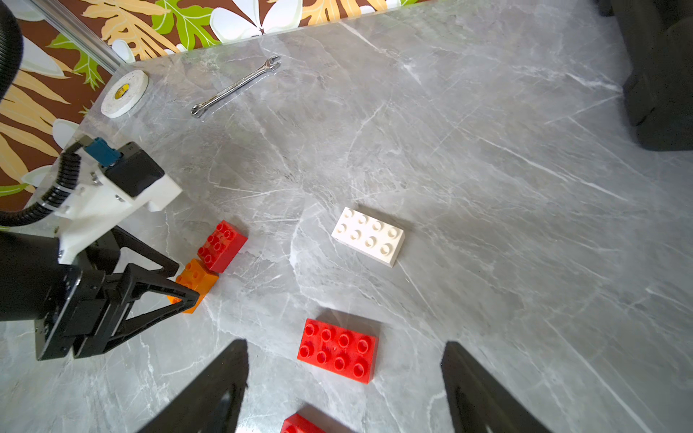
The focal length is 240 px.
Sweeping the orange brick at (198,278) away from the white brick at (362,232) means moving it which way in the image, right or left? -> left
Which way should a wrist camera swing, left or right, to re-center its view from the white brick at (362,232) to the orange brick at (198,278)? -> left
